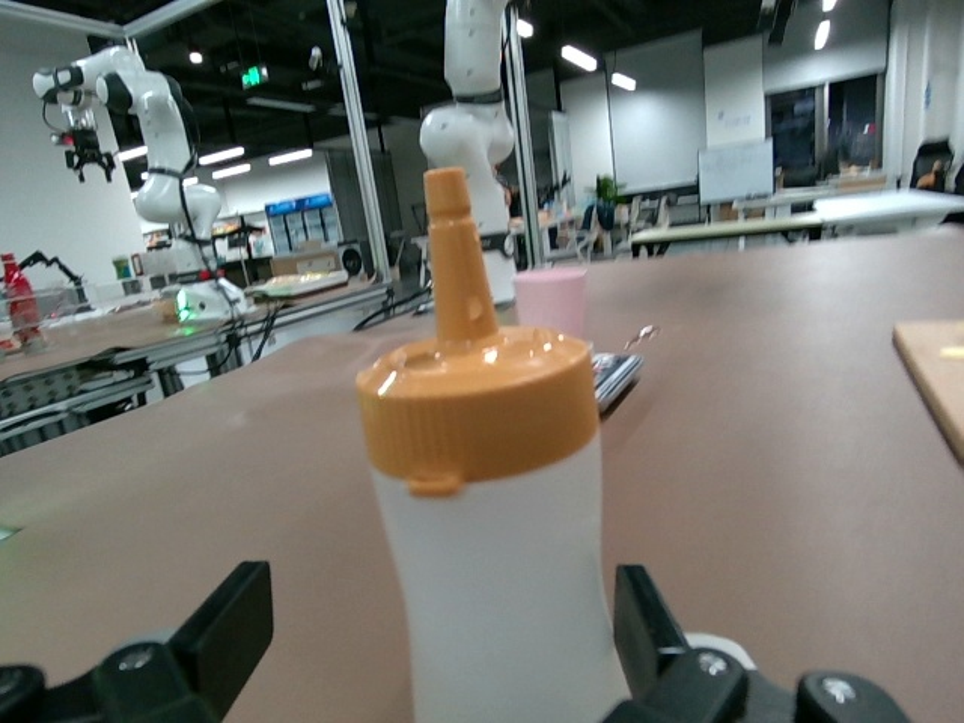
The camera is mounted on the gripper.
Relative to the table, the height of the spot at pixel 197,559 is zero centimetres.
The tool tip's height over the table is nine centimetres.
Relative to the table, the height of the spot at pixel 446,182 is twenty centimetres.
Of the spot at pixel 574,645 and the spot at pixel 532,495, the spot at pixel 532,495 is higher.
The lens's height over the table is nineteen centimetres.
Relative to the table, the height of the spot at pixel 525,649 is nine centimetres.
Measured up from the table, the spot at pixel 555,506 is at thirteen centimetres.
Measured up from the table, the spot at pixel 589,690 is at seven centimetres.
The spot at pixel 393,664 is zero centimetres above the table.
